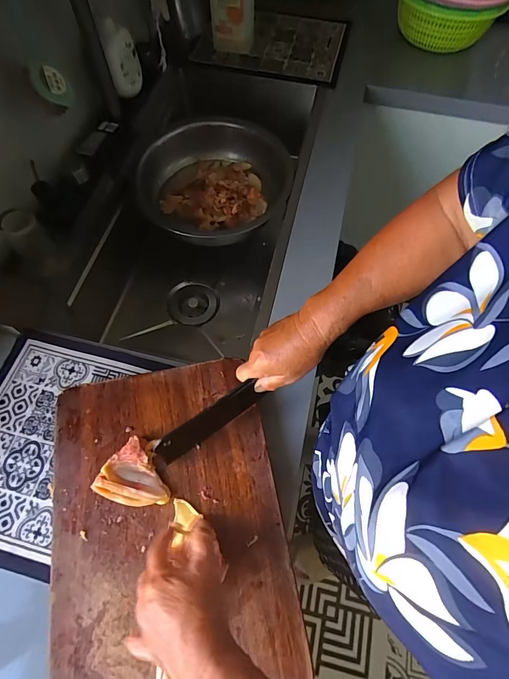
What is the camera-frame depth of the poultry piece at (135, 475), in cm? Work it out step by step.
Edges: (90, 487), (168, 487)
Real size across the view ≈ 9.8 cm
Size in the image = 168 - 90 = 78 px
Focal length ≈ 350 px
Distance = focal length × real size / size in the image = 350 × 9.8 / 78 = 44.0 cm
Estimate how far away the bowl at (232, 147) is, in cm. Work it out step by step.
Edges: (135, 183), (292, 183)
Real size across the view ≈ 35.9 cm
Size in the image = 292 - 135 = 157 px
Distance = focal length × real size / size in the image = 350 × 35.9 / 157 = 80.0 cm
